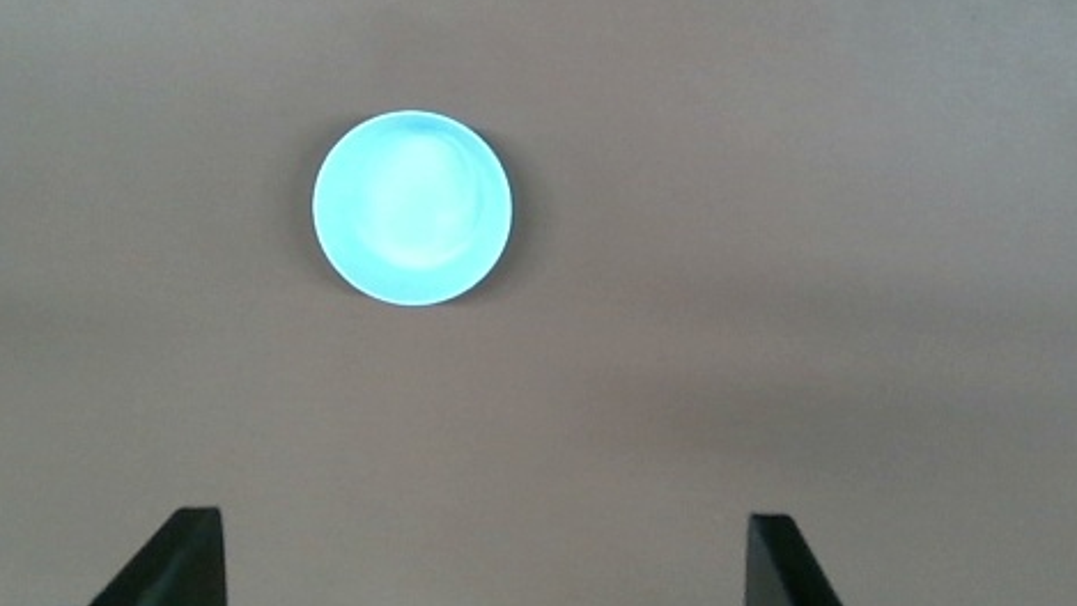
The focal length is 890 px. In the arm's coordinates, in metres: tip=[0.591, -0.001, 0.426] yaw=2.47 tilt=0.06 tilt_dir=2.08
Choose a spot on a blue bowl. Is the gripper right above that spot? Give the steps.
Blue bowl: pixel (412, 196)
Spot straight below the gripper: (495, 218)
Error right in the picture ≈ -0.053 m
Error up in the picture ≈ 0.013 m
Picture right, in the arm's axes = (cos(yaw), sin(yaw)) = (cos(2.47), sin(2.47)) = (-0.783, 0.622)
Picture up, in the arm's axes = (-sin(yaw), cos(yaw)) = (-0.622, -0.783)
Move = error right × picture right + error up × picture up = -0.053 × (-0.783, 0.622) + 0.013 × (-0.622, -0.783) = (0.033, -0.043) m
Target = tip + move = (0.591, -0.001) + (0.033, -0.043) = (0.624, -0.044) m
Length of the move = √(0.033² + (-0.043)²) = 0.054 m
Lined up (within 0.02 m)? 0.054 ≥ 0.02, so no
